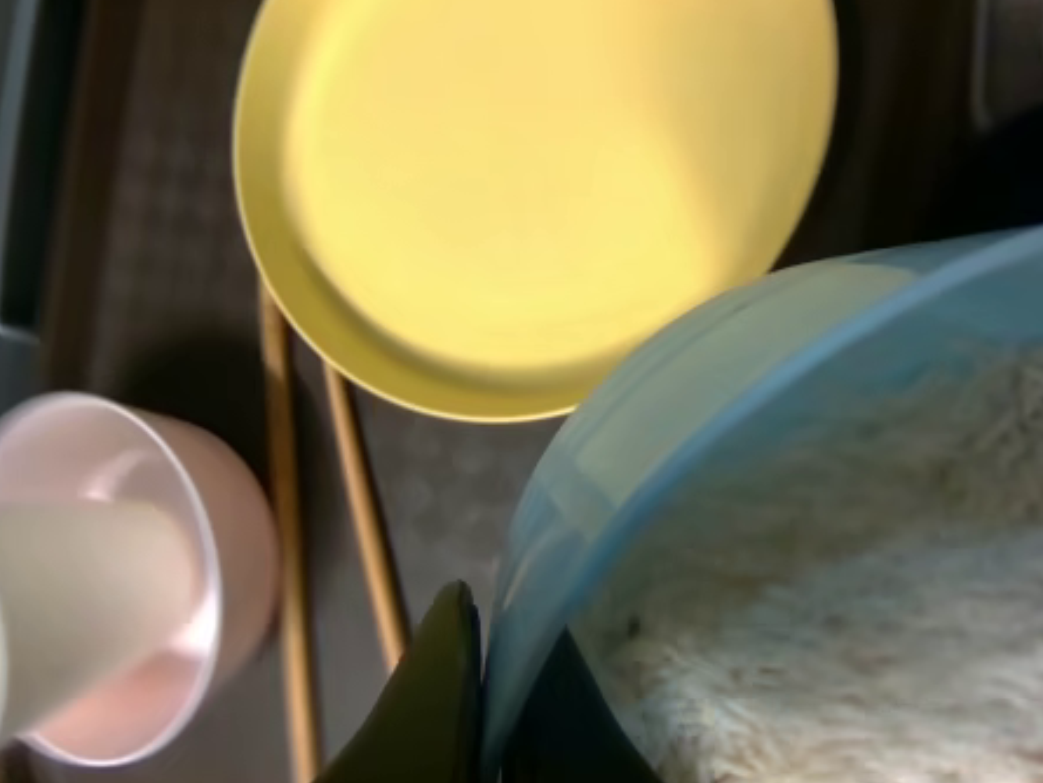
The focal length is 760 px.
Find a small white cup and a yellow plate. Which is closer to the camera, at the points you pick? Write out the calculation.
Small white cup: pixel (8, 603), depth ≈ 20.7 cm
Yellow plate: pixel (533, 116), depth ≈ 23.8 cm
Depths: 20.7 < 23.8
Closer: small white cup
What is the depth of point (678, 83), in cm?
22.0
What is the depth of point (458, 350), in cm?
24.7
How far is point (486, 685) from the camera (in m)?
0.072
